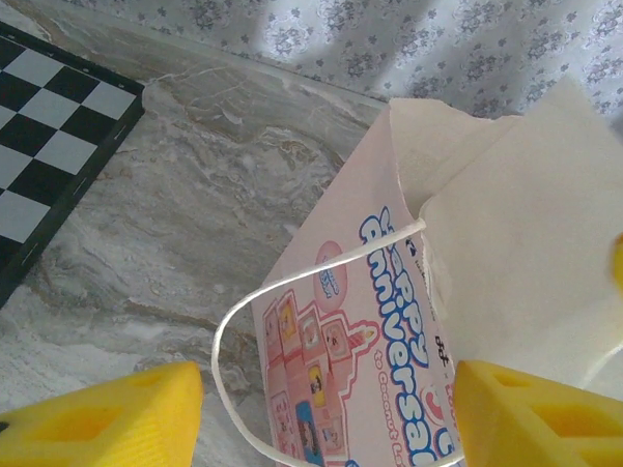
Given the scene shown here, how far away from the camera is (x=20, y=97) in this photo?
0.409 m

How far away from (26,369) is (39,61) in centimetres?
31.5

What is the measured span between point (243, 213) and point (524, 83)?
1.617 ft

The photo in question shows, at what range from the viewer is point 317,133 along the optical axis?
0.576 metres

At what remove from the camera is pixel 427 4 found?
20.97 inches

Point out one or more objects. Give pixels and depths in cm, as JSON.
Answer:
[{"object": "chessboard", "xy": [26, 139], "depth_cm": 39.2}]

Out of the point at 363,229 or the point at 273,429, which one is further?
the point at 273,429

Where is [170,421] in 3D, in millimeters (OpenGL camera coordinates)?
(-27, -36, -77)

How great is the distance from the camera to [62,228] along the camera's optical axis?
1.329 ft

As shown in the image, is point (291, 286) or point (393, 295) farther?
point (291, 286)

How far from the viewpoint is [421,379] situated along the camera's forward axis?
0.176 meters

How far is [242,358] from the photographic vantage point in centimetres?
40.4

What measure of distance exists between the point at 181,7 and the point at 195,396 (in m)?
0.599

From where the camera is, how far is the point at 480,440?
7.8 cm

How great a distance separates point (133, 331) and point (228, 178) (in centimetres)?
20.4

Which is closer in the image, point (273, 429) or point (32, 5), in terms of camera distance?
point (273, 429)

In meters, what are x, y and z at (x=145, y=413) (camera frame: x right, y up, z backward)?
(-0.027, -0.030, -0.068)

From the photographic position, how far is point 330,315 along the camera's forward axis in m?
0.256
